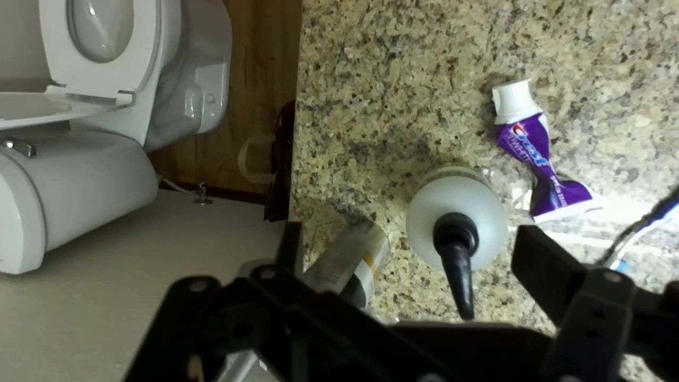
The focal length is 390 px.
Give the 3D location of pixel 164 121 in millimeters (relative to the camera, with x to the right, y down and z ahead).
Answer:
(-525, -216, 1172)

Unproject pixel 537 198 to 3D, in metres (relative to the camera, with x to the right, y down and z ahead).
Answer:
(0.173, 0.005, 0.341)

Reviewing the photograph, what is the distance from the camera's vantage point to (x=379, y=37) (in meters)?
0.37

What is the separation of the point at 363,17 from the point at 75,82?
3.006 ft

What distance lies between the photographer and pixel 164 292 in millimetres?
689

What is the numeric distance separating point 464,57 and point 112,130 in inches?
36.74

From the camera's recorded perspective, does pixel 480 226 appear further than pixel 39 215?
No

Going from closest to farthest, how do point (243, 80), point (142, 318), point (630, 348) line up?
point (630, 348)
point (142, 318)
point (243, 80)

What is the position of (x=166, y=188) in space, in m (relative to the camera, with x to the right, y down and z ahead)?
(-0.572, -0.016, 1.288)

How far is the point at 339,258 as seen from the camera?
294 mm

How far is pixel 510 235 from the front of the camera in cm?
36.5

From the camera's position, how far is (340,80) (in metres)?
0.38

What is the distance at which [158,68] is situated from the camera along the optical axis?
92.8 cm

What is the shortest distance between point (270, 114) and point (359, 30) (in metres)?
0.98

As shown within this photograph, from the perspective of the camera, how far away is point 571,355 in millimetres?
75

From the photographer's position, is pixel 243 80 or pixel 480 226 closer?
pixel 480 226

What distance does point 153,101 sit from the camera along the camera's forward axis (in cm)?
95.1

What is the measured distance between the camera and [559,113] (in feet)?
1.10

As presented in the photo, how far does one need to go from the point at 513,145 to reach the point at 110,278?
0.70 metres

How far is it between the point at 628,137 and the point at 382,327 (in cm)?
34.0

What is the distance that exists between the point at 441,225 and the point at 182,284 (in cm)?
16.9

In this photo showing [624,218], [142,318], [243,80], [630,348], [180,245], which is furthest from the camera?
[243,80]

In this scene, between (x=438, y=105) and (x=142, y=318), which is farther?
(x=142, y=318)
